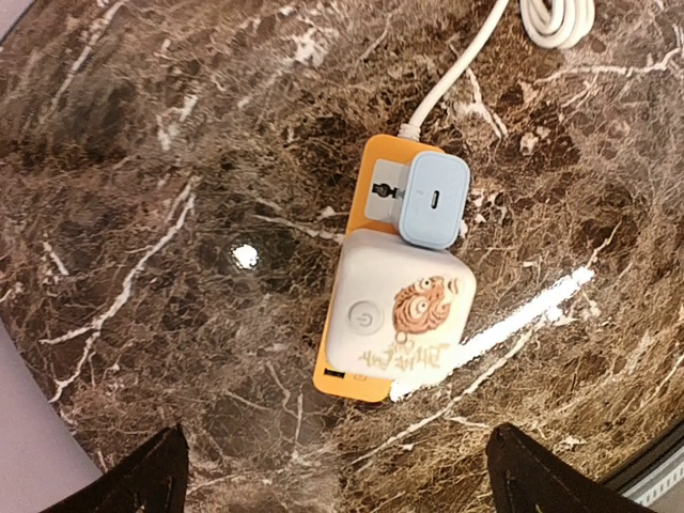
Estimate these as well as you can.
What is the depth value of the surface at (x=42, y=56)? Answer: 23cm
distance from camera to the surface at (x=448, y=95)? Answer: 21cm
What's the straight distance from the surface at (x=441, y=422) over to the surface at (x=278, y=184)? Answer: 21cm
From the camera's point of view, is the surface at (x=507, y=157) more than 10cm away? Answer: yep
